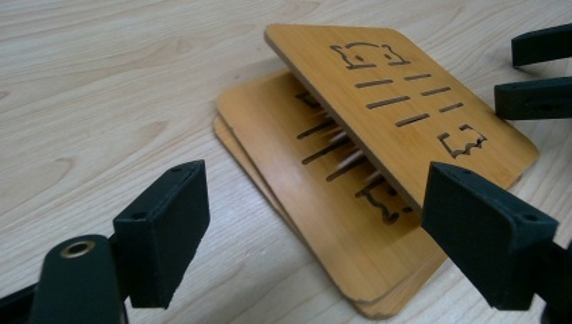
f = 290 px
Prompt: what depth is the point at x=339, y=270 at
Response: It's about 132 millimeters away.

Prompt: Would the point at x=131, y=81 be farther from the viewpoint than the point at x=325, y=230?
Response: Yes.

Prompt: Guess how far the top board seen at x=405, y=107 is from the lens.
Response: That's 165 millimeters.

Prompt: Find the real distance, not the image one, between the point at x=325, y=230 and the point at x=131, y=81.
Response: Somewhere around 150 millimeters.

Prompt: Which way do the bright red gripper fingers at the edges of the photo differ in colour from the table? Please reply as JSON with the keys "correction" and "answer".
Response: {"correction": "The gripper fingers are not bright red; they are dark, nearly black.", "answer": "They are much darker than the pale table."}

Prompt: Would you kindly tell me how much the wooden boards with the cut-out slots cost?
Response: I'm afraid the photo doesn't show what the boards cost, so I can't tell.

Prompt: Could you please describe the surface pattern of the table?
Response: The table has a pale wood-grain pattern.

